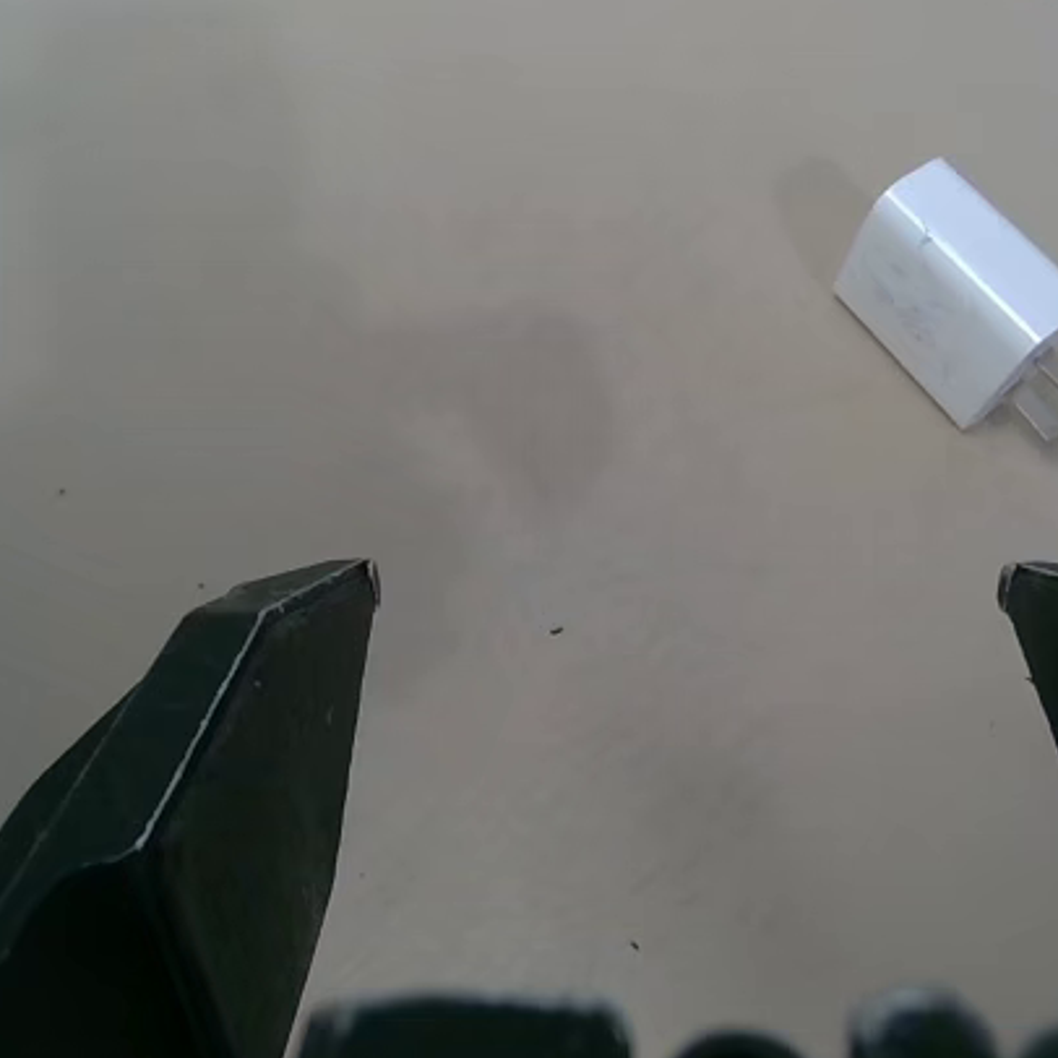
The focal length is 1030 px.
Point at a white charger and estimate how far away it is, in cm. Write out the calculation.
Pixel: (944, 280)
Edge pixels: (915, 377), (1041, 252)
Apparent size = sqrt((1041 - 915)**2 + (377 - 252)**2) = 177 px
Actual size ~ 3.7 cm
Depth = focal length * actual size / apparent size = 1030 * 3.7 / 177 = 21.5 cm
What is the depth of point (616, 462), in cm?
21.8
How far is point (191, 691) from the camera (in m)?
0.07
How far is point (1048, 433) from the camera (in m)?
0.23
